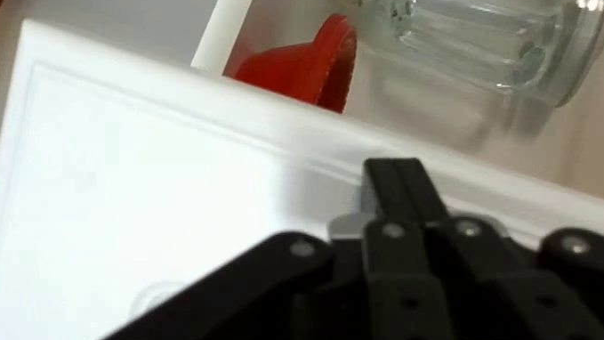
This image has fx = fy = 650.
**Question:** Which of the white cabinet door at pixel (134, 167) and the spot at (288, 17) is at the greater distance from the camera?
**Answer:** the spot at (288, 17)

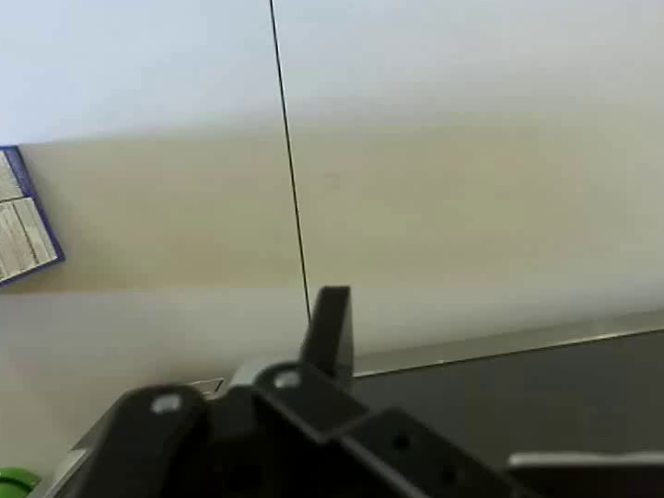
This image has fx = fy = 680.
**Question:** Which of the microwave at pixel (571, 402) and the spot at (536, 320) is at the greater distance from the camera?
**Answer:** the spot at (536, 320)

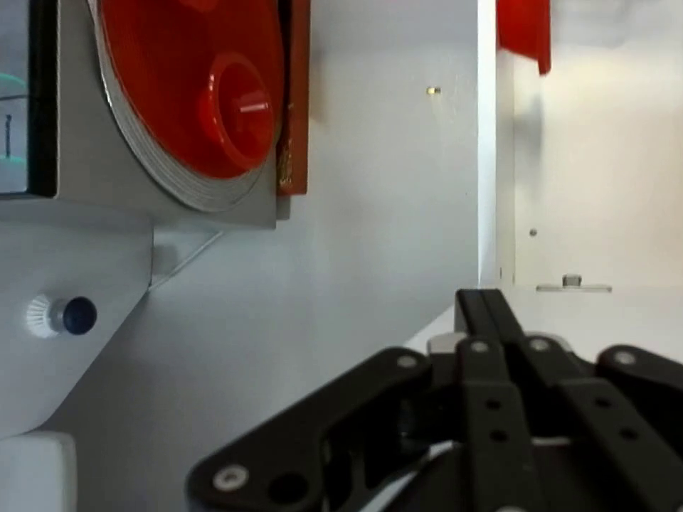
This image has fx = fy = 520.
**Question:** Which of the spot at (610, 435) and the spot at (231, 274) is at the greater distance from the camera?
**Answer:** the spot at (231, 274)

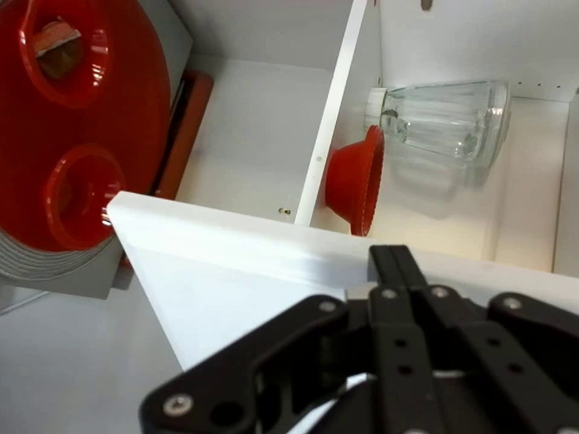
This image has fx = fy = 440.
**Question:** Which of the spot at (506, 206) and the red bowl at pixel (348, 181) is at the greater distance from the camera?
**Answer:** the spot at (506, 206)

